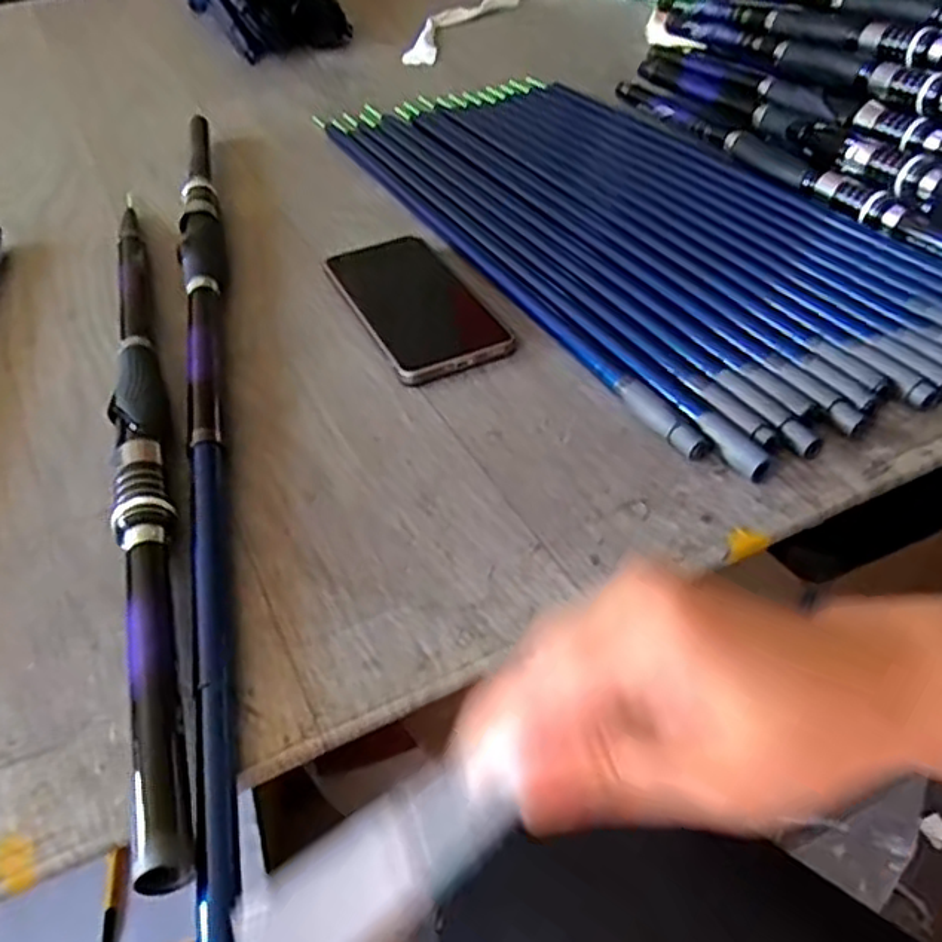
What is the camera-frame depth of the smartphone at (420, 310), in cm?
54.7
